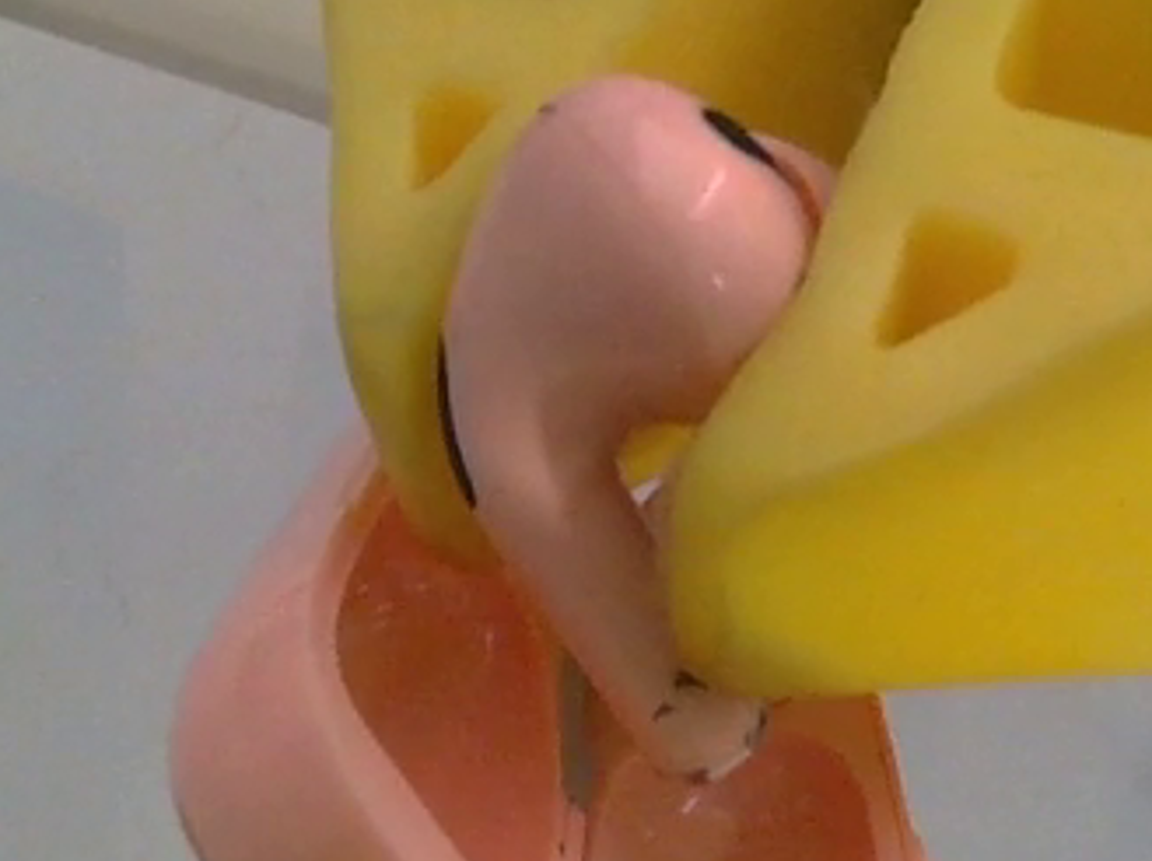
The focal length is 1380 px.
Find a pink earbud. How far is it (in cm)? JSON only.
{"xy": [642, 232], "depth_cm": 5.5}
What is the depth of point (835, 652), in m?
0.058
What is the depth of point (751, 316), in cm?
5.6
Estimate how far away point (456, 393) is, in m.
0.060
